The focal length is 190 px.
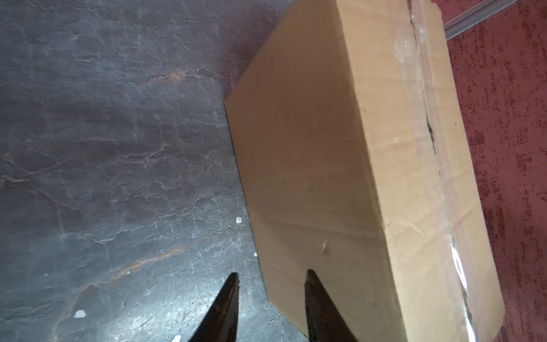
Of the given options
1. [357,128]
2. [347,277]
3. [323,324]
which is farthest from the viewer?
[347,277]

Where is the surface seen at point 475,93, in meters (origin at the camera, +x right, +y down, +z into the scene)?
(0.592, -0.213, 0.575)

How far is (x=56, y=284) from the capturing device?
0.149 meters

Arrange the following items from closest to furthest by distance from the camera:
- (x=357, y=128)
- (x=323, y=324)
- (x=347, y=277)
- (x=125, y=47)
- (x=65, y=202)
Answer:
(x=323, y=324) < (x=357, y=128) < (x=347, y=277) < (x=65, y=202) < (x=125, y=47)

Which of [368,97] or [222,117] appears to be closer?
[368,97]

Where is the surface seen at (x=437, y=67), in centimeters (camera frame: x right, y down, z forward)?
(11.5, -6.7, 13.7)

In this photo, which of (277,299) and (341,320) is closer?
(341,320)

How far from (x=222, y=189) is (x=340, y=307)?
15.1 cm

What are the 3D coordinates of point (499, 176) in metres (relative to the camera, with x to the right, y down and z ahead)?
(0.605, 0.013, 0.526)

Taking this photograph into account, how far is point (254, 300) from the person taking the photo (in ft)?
0.732

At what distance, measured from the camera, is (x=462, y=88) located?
602 mm

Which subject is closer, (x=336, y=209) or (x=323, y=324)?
(x=323, y=324)

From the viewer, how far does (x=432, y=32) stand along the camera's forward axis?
0.453ft

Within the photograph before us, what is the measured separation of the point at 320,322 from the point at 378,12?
0.141m

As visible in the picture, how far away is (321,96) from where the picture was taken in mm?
106

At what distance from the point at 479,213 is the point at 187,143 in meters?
0.263

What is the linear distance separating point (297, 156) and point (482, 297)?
0.155 m

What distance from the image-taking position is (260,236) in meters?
0.212

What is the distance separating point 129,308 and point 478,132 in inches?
33.27

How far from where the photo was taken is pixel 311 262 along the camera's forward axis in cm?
14.0

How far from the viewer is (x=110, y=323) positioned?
16.1cm

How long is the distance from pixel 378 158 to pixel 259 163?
0.350 ft

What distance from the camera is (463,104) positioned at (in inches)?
23.54
